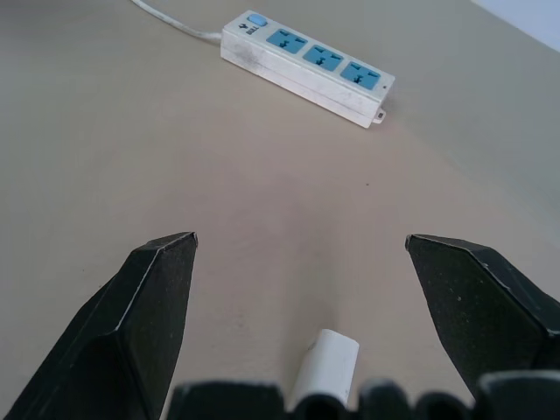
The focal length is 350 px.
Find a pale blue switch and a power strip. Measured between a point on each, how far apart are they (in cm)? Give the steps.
Pale blue switch: pixel (257, 19), depth ~ 34.8 cm
Power strip: pixel (313, 70), depth ~ 32.0 cm
Offset in the image plane ~ 8.3 cm
Depth offset = 34.8 - 32.0 = 2.8 cm
Distance = sqrt(offset in the image plane**2 + depth offset**2) = sqrt(8.3**2 + 2.8**2) = 8.8 cm
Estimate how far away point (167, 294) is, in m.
0.077
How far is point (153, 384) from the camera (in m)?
0.067
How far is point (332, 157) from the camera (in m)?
0.320
